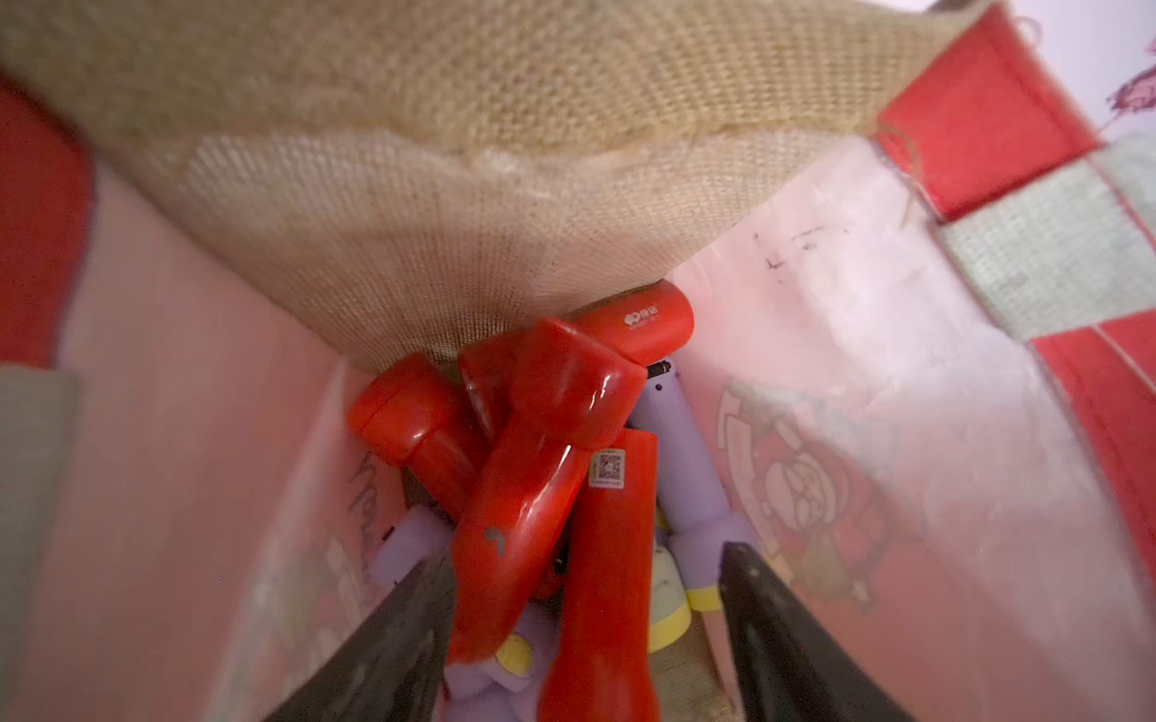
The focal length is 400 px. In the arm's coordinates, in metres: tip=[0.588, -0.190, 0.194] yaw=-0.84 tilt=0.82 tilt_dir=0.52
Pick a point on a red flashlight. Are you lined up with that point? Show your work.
Red flashlight: at (575, 387)
Going straight down, the gripper lands at: (551, 548)
Gap right in the picture ~ 0.003 m
Gap up in the picture ~ 0.048 m
Picture right, in the arm's axes = (cos(yaw), sin(yaw)) = (cos(-0.84), sin(-0.84)) = (0.667, -0.745)
Picture up, in the arm's axes = (-sin(yaw), cos(yaw)) = (0.745, 0.667)
Move = gap right * picture right + gap up * picture up = 0.003 * (0.667, -0.745) + 0.048 * (0.745, 0.667) = (0.038, 0.030) m
New position = tip + move = (0.588, -0.190) + (0.038, 0.030) = (0.626, -0.160) m
Length of the move = sqrt(0.038**2 + 0.030**2) = 0.048 m
Lined up (within 0.02 m)? 0.048 >= 0.02, so no
